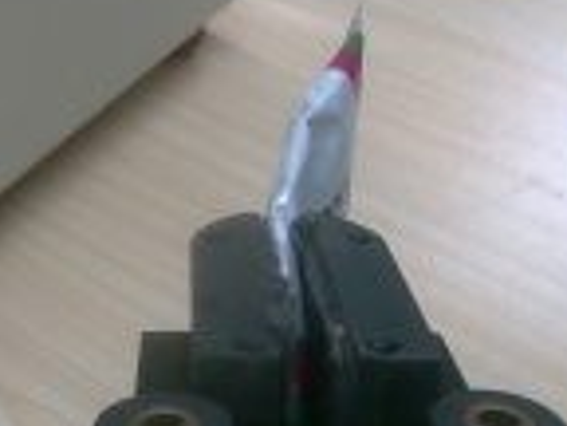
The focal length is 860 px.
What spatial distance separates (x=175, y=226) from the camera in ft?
0.84

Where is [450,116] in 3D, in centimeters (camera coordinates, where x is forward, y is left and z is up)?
(30.1, -5.6, 3.3)

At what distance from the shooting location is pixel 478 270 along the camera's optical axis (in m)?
0.25

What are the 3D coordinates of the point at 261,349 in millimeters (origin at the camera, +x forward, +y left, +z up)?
(80, 2, -13)

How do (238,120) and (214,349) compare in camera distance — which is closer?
(214,349)

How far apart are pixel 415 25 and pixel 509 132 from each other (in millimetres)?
67

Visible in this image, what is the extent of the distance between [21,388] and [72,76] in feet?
0.29

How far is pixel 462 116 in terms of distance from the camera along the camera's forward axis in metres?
0.30

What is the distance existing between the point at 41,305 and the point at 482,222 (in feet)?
0.44

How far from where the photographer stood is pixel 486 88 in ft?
1.03

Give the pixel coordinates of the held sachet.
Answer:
(320, 155)

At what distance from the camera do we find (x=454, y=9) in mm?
349

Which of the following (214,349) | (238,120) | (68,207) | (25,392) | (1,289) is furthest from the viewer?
(238,120)

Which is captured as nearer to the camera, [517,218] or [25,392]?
[25,392]

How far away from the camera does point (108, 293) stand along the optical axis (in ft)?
0.77

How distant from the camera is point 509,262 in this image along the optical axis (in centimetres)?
25.6

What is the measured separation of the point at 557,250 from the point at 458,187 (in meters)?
0.04

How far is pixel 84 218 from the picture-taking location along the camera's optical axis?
0.833 feet
